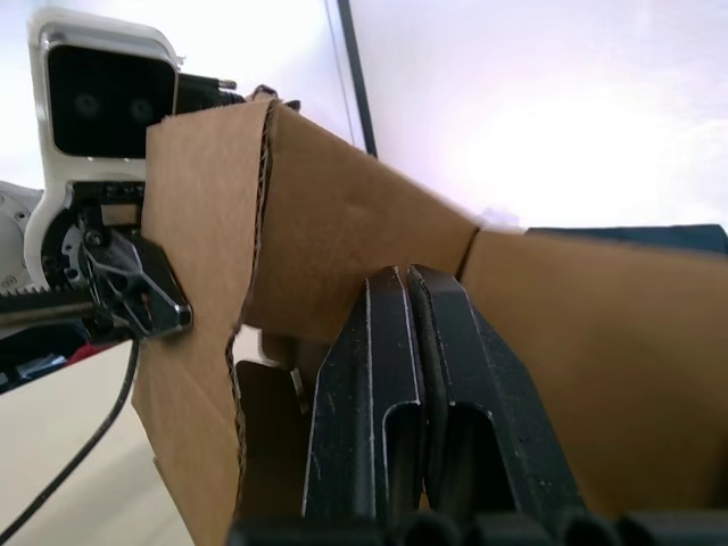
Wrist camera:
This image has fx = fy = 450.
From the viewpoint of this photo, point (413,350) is 6.8 cm away.
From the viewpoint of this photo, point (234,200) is 8.3 cm away.
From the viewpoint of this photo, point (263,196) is 7.7 cm away.
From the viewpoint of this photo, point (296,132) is 7.9 cm away.
